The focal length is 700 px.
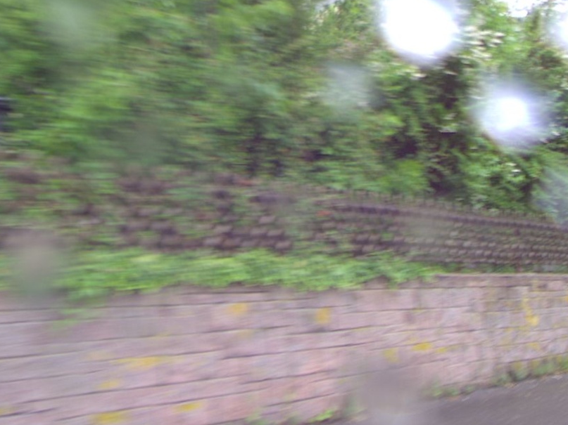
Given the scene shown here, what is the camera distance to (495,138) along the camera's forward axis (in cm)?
967

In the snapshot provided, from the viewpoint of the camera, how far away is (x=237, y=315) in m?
4.98

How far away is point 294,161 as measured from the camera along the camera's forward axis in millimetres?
6484

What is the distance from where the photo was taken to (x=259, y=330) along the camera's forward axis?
202 inches

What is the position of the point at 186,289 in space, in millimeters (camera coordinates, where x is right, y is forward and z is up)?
(-666, 4705, -501)

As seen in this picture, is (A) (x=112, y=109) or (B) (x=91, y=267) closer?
(B) (x=91, y=267)

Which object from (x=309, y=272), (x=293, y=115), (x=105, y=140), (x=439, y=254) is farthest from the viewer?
(x=439, y=254)

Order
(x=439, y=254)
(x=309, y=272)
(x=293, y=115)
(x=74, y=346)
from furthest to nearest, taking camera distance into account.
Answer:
1. (x=439, y=254)
2. (x=293, y=115)
3. (x=309, y=272)
4. (x=74, y=346)

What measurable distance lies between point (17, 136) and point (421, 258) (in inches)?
182

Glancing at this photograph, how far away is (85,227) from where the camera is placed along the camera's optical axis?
420 cm

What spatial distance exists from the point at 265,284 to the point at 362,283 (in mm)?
1127

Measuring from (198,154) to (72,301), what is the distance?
1641 mm

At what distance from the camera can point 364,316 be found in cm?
605

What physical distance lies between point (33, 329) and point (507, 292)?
18.6 feet

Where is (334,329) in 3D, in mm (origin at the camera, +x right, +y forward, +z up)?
(410, 5760, -932)

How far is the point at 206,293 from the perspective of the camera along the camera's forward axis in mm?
4831

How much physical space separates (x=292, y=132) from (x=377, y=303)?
5.43 feet

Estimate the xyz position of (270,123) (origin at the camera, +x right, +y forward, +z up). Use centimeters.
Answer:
(-13, 653, 78)

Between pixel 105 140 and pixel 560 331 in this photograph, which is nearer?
pixel 105 140

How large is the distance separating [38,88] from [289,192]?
103 inches

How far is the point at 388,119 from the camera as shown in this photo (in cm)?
757

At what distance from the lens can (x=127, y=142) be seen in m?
4.83
